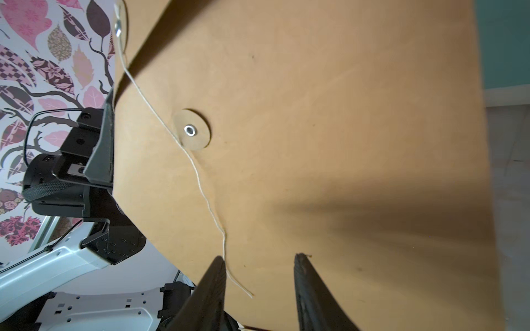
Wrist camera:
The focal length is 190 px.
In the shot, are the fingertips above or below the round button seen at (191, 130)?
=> below
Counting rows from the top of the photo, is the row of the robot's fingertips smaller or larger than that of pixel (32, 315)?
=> smaller
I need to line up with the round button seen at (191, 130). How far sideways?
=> 0.04 m left
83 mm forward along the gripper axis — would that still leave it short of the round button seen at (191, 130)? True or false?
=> false
